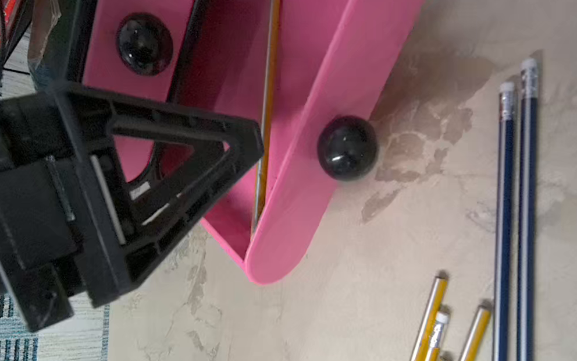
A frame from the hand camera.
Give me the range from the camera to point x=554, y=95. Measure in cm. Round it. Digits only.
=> 21
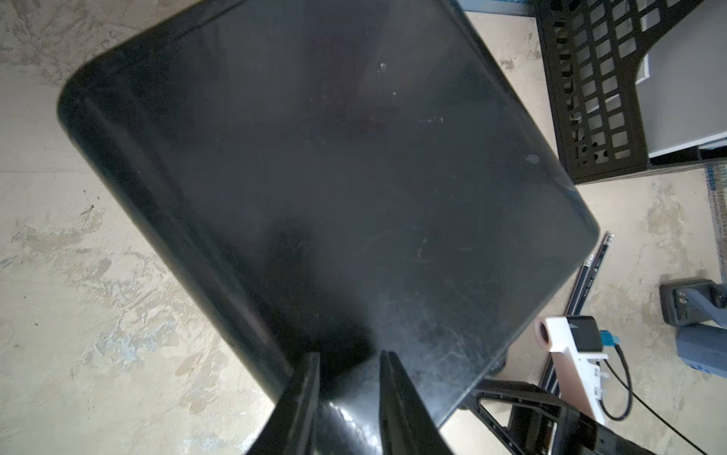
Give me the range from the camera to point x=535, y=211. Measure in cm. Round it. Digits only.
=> 13
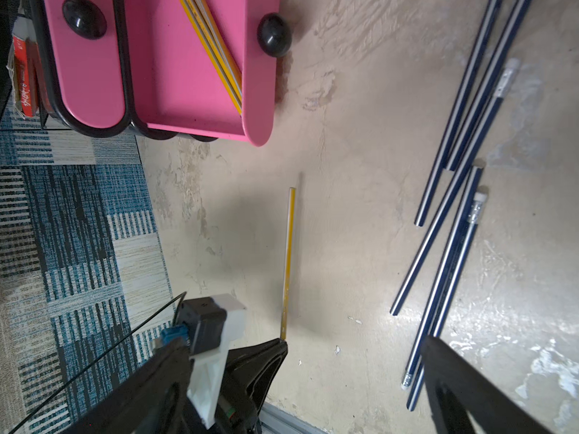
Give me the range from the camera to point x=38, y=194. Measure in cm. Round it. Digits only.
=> 66
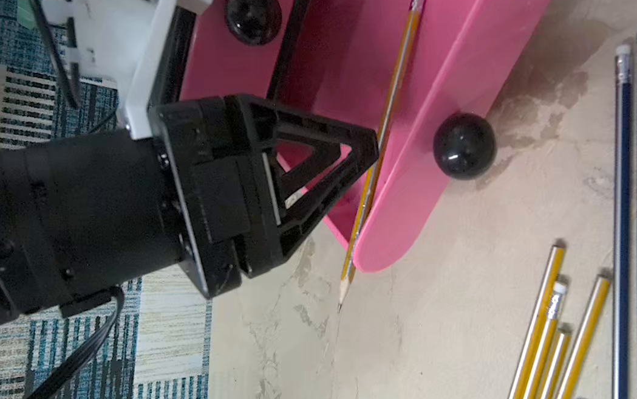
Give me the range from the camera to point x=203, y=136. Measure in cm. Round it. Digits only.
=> 15
